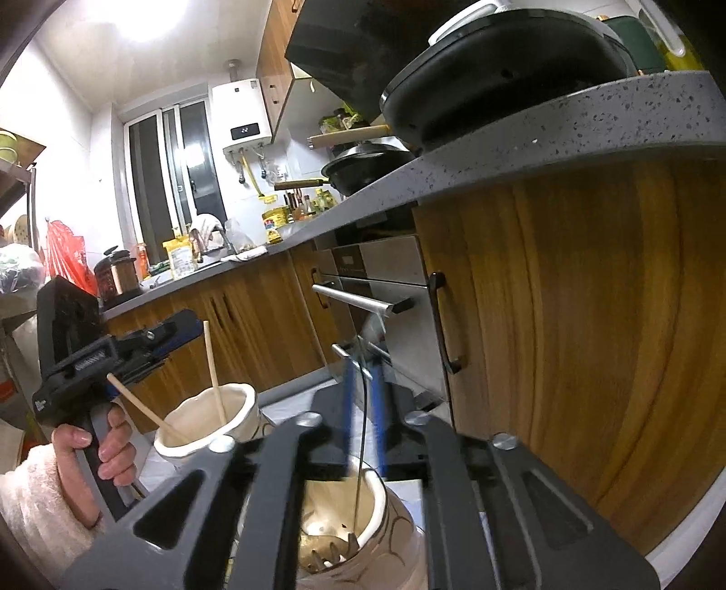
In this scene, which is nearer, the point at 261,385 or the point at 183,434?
the point at 183,434

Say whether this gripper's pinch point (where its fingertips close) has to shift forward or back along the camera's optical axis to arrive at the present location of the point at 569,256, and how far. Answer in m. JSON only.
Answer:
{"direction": "forward", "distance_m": 0.048}

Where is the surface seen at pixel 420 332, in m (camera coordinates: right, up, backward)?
(0.099, -0.058, -0.446)

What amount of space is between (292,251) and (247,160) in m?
0.890

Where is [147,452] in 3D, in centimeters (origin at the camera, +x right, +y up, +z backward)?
(-117.2, -85.8, -102.0)

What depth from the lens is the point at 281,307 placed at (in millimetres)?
1340

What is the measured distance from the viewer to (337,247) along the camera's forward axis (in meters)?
0.698

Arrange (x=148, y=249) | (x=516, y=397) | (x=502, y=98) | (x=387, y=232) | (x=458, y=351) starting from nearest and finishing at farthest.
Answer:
(x=502, y=98) → (x=516, y=397) → (x=458, y=351) → (x=387, y=232) → (x=148, y=249)

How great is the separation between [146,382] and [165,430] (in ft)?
4.533

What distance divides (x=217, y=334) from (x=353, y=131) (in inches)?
43.66

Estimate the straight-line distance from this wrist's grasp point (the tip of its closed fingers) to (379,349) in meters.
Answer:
0.538

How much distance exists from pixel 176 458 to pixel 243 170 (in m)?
1.922

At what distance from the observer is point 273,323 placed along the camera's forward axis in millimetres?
1330

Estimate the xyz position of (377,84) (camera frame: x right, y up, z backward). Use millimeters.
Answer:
(73, 859, -889)

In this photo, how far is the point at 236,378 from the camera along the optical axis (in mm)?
1282

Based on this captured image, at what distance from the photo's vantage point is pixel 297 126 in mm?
1506

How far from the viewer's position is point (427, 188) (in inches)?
10.66

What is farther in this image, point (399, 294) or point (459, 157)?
point (399, 294)

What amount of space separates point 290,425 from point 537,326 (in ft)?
0.812

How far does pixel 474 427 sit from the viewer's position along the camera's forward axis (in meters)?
0.380

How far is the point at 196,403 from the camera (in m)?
0.172

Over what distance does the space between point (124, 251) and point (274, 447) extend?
1669 mm

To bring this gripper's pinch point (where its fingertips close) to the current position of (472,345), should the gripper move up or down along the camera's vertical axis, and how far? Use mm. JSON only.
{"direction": "down", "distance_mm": 25}

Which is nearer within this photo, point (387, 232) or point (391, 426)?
point (391, 426)

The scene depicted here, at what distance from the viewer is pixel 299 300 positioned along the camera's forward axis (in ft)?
4.505

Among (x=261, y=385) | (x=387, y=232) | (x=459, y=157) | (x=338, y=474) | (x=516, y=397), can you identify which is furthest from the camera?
(x=261, y=385)

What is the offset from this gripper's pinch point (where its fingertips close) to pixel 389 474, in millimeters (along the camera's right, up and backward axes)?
(7, -11, 66)
